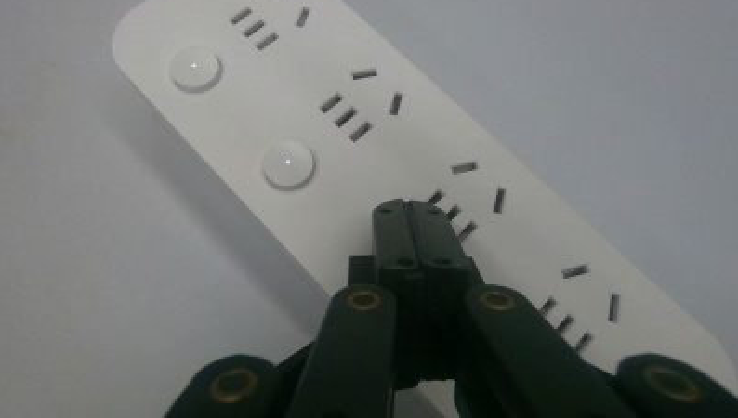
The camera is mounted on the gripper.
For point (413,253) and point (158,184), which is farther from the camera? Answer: point (158,184)
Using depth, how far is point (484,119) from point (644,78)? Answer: 76 mm
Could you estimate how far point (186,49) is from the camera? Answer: 120 mm
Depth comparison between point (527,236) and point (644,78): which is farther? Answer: point (644,78)
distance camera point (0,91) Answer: 144 mm
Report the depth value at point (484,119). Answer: 160 mm
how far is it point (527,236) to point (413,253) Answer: 51 mm
